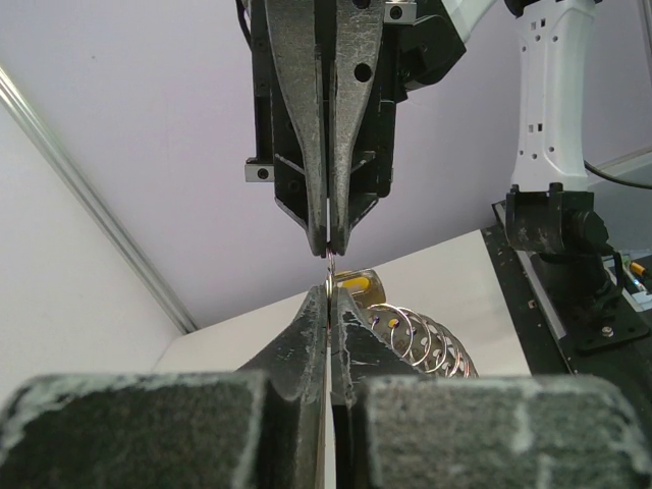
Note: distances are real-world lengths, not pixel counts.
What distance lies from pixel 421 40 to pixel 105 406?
315mm

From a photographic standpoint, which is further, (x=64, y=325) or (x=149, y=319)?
(x=149, y=319)

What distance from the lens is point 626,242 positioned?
0.558m

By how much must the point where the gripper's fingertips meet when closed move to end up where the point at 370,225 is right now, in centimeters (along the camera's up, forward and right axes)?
(5.5, 70.7, 8.5)

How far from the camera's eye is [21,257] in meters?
0.742

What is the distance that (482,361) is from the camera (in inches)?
20.00

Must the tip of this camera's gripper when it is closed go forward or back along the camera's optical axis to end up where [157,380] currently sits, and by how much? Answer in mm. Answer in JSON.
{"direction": "back", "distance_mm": 115}

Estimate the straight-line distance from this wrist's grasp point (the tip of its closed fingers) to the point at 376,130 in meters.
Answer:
0.103

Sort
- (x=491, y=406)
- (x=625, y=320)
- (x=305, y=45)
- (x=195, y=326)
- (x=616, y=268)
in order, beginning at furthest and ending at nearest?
(x=195, y=326) > (x=616, y=268) > (x=625, y=320) > (x=305, y=45) > (x=491, y=406)

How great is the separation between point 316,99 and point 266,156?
0.202ft

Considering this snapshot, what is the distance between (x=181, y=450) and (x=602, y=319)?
53.0cm

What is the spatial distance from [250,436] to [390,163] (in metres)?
0.205

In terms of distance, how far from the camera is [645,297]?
1.522 ft

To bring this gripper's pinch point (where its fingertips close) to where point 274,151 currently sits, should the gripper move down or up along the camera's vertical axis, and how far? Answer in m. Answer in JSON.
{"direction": "up", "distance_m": 0.064}

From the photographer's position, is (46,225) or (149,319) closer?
(46,225)

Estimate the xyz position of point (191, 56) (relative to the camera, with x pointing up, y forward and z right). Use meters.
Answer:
(0.326, 0.766, -0.234)

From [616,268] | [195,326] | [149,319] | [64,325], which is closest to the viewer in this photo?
[616,268]

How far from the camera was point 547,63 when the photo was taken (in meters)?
0.429

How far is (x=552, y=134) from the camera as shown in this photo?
433mm

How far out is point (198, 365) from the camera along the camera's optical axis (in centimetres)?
83.4

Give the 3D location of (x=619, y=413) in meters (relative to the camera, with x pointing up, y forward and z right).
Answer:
(-0.013, 0.032, 0.022)

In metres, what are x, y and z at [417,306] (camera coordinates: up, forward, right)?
(-0.093, 0.662, 0.138)

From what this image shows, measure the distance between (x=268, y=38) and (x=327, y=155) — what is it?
0.070 meters

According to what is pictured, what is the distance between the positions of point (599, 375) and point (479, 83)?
0.496m

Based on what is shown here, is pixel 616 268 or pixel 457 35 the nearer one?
pixel 457 35

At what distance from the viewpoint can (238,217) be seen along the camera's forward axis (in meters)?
0.893

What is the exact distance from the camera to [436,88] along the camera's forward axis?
72.7 centimetres
